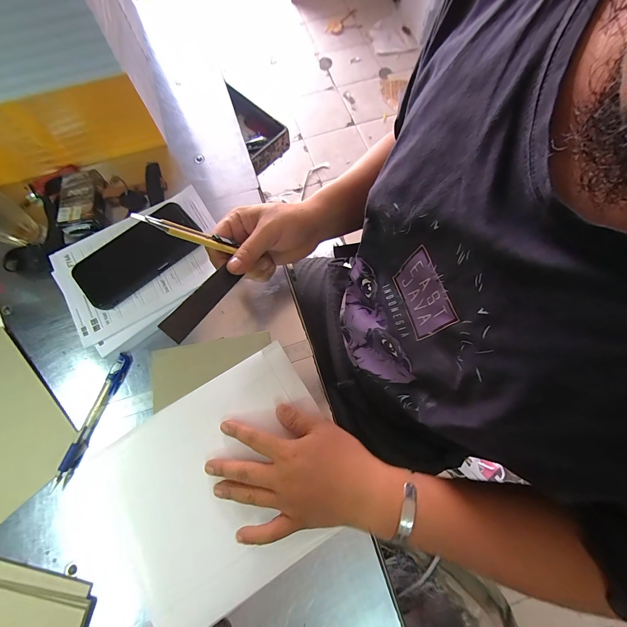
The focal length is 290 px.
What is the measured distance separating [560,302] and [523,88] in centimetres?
11.5

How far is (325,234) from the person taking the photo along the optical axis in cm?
35.9

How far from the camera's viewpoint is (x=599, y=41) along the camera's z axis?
13.1 cm

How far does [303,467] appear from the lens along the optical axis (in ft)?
0.94

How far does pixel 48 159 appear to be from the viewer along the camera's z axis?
0.44m

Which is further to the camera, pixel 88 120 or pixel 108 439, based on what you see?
pixel 88 120

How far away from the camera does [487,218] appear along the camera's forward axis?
175 millimetres

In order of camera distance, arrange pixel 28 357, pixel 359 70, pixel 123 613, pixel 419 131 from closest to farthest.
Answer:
pixel 419 131
pixel 123 613
pixel 28 357
pixel 359 70

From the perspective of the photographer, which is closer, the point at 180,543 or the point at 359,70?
the point at 180,543

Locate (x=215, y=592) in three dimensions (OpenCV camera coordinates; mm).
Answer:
(-102, 289, 303)

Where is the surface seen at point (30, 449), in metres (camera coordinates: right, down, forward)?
(-0.334, 0.160, 0.345)

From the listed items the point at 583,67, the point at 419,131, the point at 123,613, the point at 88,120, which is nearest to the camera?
the point at 583,67

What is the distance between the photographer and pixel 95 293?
0.37 meters

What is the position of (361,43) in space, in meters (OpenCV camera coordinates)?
(0.250, -1.391, 1.511)

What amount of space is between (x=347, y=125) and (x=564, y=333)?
5.246ft

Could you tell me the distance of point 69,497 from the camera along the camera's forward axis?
329 millimetres

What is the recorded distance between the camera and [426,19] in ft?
4.51

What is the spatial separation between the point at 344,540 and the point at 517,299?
30.4cm

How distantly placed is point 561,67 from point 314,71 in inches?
71.04

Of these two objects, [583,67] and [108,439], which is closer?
[583,67]

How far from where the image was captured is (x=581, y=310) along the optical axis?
0.480 feet

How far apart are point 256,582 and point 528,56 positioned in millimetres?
476

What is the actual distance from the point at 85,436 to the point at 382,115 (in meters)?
1.72
